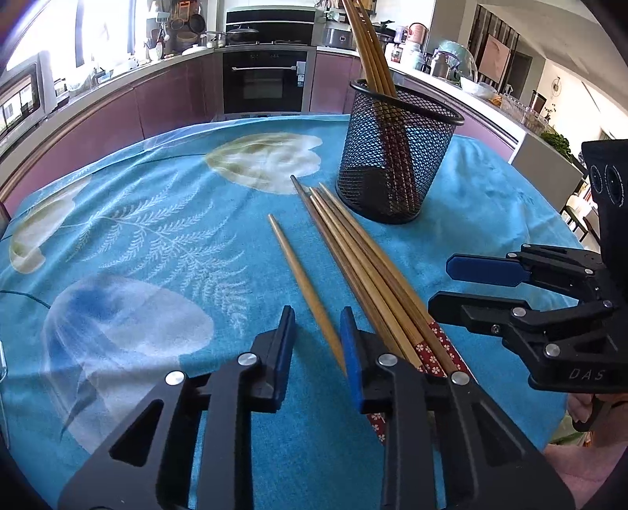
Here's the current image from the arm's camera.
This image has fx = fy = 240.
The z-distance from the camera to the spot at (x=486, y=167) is 32.1 cm.
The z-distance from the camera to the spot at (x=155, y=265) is 13.7 cm.
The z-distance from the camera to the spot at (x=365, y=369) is 7.5 cm.
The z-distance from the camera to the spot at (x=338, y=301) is 14.0 cm.
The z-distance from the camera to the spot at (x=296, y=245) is 16.4 cm.
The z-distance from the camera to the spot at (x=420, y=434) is 4.4 cm.
